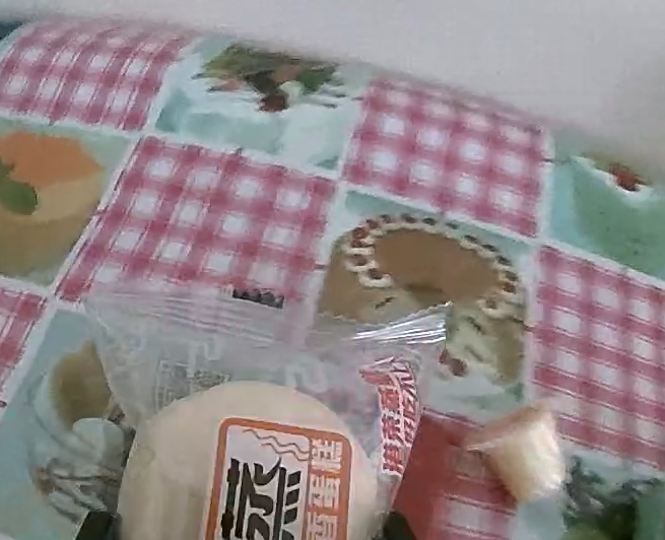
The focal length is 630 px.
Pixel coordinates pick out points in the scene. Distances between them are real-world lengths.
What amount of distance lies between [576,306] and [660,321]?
6.3 cm

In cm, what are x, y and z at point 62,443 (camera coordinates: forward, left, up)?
(24.8, 11.8, -7.4)

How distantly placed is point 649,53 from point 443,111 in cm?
15.9

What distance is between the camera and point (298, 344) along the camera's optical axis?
127mm

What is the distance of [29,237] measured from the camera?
1.035 ft

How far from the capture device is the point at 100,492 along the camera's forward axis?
238 millimetres

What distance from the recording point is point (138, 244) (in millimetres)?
323

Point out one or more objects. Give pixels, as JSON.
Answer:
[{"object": "clear-wrapped steamed cake", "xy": [254, 504]}]

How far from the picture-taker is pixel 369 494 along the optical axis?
10.4 centimetres

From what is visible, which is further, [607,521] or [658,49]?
[658,49]

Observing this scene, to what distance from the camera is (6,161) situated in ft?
1.132

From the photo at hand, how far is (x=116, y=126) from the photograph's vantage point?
14.40 inches

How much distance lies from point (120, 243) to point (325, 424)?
24.6cm

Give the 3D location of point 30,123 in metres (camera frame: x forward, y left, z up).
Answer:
(0.361, 0.188, 0.100)

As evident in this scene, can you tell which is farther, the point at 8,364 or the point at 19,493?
the point at 8,364

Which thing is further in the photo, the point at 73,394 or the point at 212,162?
the point at 212,162

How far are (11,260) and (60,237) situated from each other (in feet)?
0.098

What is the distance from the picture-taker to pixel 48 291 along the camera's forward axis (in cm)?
29.5
